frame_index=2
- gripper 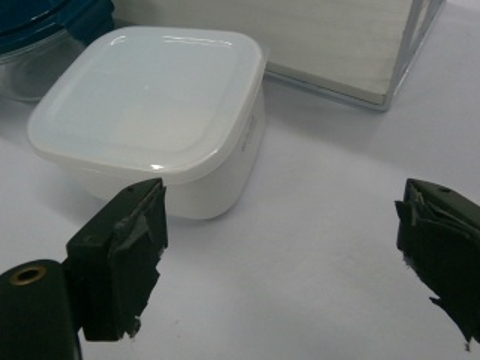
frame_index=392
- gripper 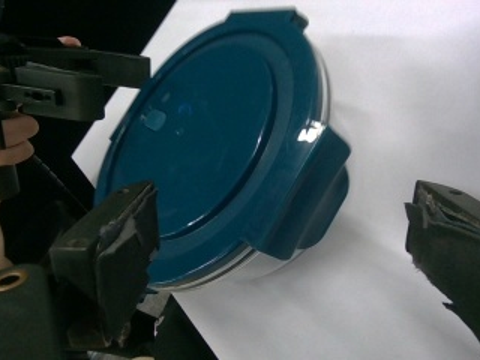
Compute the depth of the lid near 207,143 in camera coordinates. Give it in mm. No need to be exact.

About 148 mm

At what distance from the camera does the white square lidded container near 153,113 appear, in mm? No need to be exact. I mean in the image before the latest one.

About 178 mm

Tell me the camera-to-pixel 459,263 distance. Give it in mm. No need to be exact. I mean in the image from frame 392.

About 72 mm

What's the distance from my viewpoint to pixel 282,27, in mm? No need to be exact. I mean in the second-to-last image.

About 282 mm

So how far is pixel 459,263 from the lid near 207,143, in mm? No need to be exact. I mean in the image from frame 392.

About 106 mm

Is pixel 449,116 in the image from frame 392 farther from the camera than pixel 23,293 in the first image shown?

Yes

